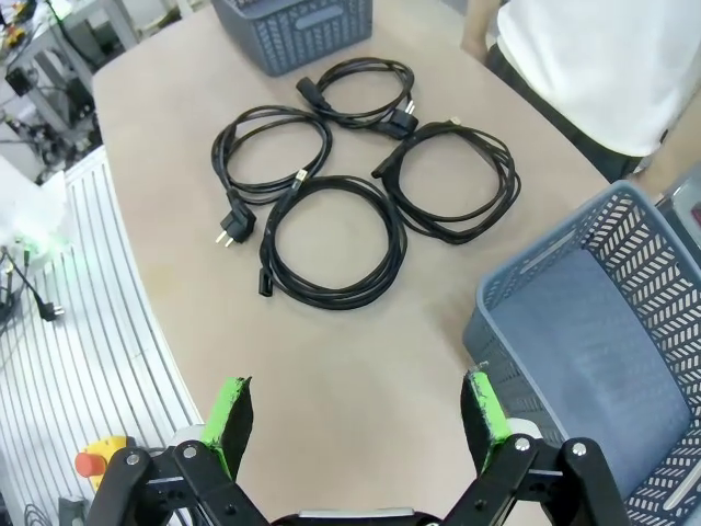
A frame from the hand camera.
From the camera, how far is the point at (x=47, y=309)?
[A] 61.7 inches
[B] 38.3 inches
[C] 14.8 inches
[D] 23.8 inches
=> D
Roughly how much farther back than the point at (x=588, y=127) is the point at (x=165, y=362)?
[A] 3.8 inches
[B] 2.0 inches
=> A
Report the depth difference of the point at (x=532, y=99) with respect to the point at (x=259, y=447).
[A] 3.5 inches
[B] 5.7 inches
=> B
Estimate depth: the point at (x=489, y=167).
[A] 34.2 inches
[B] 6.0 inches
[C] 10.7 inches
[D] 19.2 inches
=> D
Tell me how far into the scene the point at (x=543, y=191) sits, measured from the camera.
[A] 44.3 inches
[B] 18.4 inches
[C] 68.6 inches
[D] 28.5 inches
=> B
